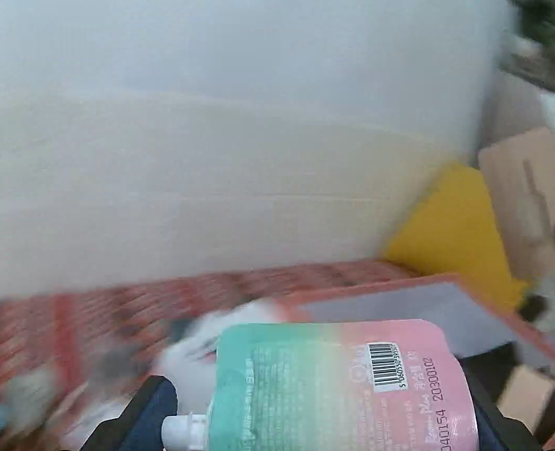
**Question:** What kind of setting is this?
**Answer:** Indoors, by a pale wall

**Question:** So which is further, the spot at (105, 379) or the teal-and-pink spouted pouch located at (341, 441)? Tell me briefly.
**Answer:** The spot at (105, 379), I'd say.

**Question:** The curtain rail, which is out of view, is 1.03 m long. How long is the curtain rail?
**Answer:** 1.03 m

**Question:** camera to the red patterned cloth located at (26, 336) distance pls
In centimetres, please. Roughly is fine. Tell me briefly.
**Answer:** 38cm, roughly.

**Question:** Work out how far the spot at (246, 381) is from the camera's viewpoint. In centimetres, please. Roughly is fine. Tell me briefly.
**Answer:** 9cm.

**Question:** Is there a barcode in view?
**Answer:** Yes, there is

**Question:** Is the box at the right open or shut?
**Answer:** Open

**Question:** farther from camera: the spot at (441, 284) than the spot at (422, 377)? Write 1 for yes and 0 for no.
**Answer:** 1

